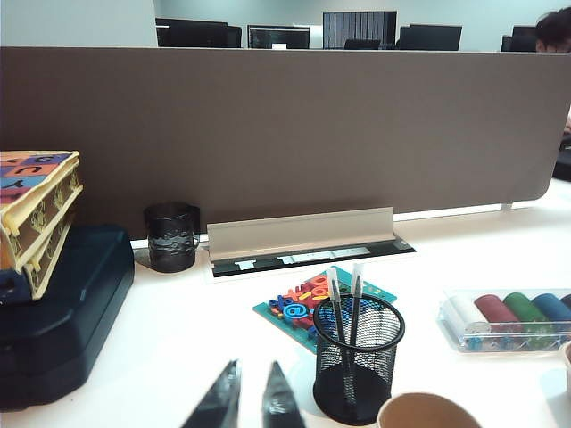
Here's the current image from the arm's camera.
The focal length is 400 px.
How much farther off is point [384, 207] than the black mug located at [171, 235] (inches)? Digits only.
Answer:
7.5
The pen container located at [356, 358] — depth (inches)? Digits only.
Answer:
14.6
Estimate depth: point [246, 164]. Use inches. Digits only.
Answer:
28.5
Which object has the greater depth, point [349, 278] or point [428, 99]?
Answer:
point [428, 99]
